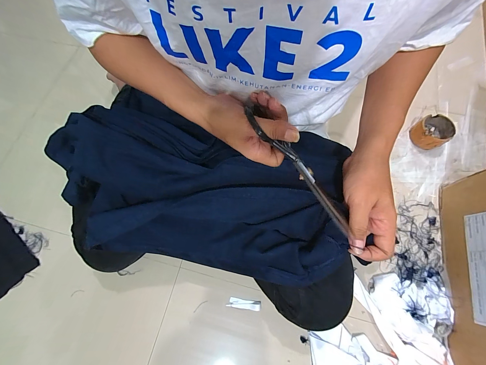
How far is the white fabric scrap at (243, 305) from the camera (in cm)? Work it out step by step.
Opposite edges: (226, 304), (260, 309)
Physical span ≈ 7.9 cm
Apparent span = √((260 - 226)² + (309 - 304)²) = 34 px
Focal length ≈ 210 px
Depth = focal length · physical span / apparent span = 210 · 7.9 / 34 = 48.8 cm
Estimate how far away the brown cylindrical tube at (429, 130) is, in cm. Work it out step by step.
Opposite edges: (408, 132), (455, 132)
Physical span ≈ 12.9 cm
Apparent span = 455 - 408 = 47 px
Depth = focal length · physical span / apparent span = 210 · 12.9 / 47 = 57.6 cm
